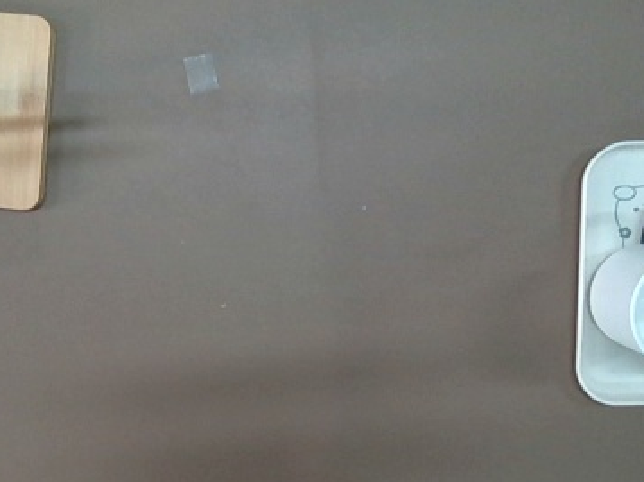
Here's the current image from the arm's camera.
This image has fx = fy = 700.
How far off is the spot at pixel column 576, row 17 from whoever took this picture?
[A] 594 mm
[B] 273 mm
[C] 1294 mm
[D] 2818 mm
A
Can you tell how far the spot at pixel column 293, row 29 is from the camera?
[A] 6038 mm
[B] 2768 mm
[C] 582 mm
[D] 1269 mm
C
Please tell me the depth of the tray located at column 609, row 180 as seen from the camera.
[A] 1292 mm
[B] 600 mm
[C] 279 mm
B
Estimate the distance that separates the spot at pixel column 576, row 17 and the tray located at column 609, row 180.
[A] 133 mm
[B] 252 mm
A
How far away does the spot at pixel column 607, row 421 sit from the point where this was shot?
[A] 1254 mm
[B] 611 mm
B
